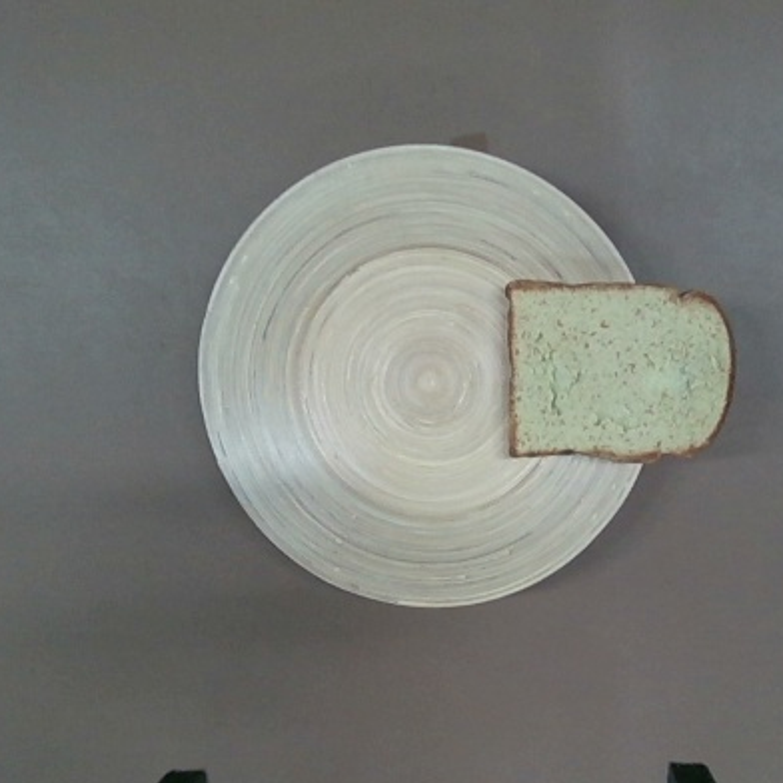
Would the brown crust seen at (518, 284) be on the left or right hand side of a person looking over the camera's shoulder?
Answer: right
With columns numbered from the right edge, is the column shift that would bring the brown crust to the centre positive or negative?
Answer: positive
